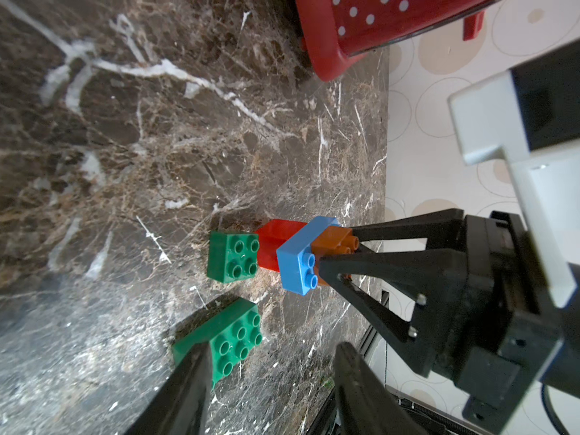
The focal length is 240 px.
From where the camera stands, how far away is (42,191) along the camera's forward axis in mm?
97

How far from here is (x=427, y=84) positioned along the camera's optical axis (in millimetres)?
528

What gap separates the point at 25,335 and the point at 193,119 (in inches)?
5.24

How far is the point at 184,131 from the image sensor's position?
0.491 ft

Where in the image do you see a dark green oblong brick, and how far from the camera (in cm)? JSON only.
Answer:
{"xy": [226, 341], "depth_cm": 16.3}

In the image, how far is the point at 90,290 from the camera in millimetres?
114

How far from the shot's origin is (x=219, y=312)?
0.611 feet

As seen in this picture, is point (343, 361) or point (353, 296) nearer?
point (343, 361)

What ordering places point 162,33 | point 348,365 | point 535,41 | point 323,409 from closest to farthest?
point 348,365
point 162,33
point 323,409
point 535,41

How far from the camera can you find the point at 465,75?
1.621ft

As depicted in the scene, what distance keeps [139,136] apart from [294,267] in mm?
122

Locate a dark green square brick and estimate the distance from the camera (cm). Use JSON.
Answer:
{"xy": [232, 256], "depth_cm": 16.7}

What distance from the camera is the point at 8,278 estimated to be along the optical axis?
9.0 centimetres

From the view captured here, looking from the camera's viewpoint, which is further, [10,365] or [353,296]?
[353,296]

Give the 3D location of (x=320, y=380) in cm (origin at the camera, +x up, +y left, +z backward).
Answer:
(-21.9, -4.3, -35.5)

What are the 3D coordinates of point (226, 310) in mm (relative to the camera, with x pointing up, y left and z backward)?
(-68, 51, -188)

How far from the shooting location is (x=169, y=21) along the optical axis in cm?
13.6

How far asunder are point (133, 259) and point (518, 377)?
18.3cm

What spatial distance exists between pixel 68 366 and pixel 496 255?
21.4 centimetres
